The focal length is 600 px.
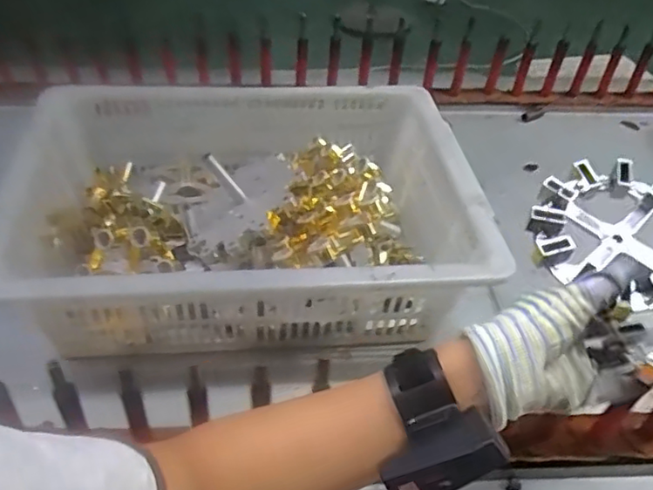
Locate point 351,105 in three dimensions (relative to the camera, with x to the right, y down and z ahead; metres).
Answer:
(0.033, -0.184, 0.806)

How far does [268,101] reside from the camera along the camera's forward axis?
79.3cm

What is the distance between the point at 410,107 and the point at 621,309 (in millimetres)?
458

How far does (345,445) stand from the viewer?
37.1cm

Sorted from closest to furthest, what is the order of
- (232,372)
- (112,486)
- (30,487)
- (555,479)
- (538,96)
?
(30,487)
(112,486)
(555,479)
(232,372)
(538,96)

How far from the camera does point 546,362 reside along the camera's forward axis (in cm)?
38.7

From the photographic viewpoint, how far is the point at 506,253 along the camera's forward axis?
564mm

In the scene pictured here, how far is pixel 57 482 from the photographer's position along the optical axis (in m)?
0.260

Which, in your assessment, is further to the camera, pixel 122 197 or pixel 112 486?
pixel 122 197

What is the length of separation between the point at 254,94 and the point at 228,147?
79 mm

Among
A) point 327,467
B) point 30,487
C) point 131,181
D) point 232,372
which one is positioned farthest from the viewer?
point 131,181

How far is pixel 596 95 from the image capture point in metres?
1.084

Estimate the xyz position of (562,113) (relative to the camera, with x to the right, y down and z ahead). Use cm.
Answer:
(40.1, -22.3, 105.3)

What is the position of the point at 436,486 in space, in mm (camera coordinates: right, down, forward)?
(62, 136, 339)

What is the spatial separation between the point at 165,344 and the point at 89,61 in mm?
625

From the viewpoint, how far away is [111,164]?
76.2cm

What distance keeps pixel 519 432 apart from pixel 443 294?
0.143m

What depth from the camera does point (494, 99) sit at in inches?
41.39

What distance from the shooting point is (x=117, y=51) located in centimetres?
99.1

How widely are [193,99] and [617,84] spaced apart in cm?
81.3

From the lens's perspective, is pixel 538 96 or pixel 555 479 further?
pixel 538 96

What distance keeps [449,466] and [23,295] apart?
373mm

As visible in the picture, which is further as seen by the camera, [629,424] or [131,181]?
[131,181]
